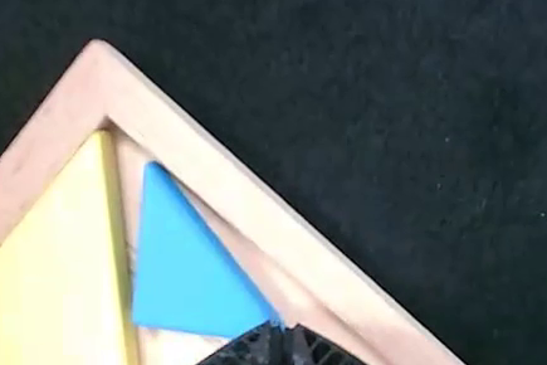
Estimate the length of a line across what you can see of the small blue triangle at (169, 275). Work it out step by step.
Actual size ≈ 2.4 cm
Opposite edges: (133, 304), (217, 239)
Size in pixels = √((217 - 133)² + (304 - 239)²) = 106 px
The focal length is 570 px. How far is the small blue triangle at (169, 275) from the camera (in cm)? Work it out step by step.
Depth = focal length × actual size / size in pixels = 570 × 2.4 / 106 = 12.9 cm
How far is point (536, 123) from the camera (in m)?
0.124
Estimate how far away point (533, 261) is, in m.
0.131
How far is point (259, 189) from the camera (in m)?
0.121
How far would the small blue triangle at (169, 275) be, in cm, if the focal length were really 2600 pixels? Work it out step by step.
Depth = focal length × actual size / size in pixels = 2600 × 2.4 / 106 = 58.9 cm
